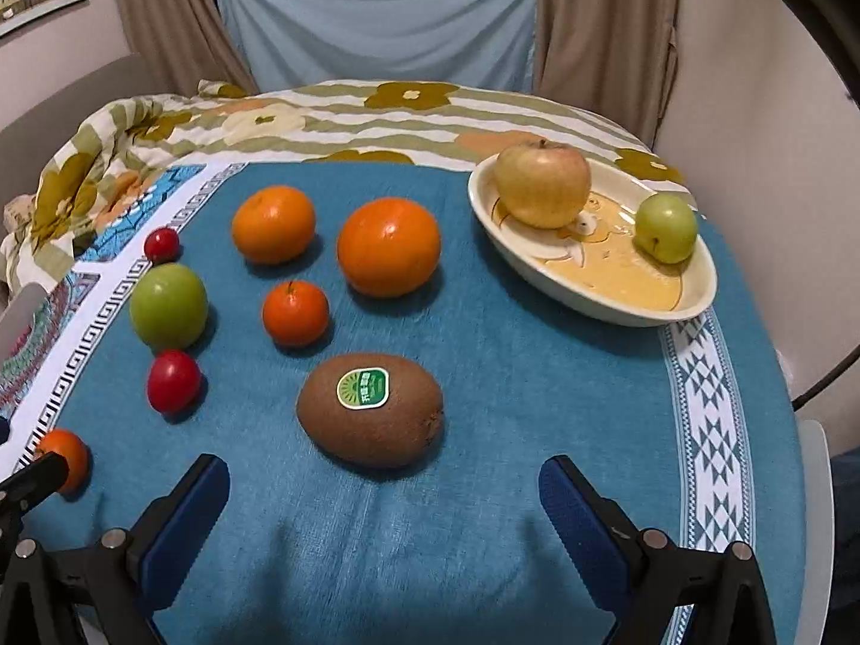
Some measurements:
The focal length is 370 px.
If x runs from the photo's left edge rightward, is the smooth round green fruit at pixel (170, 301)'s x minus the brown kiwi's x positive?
No.
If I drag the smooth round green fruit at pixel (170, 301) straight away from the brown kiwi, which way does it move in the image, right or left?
Left.
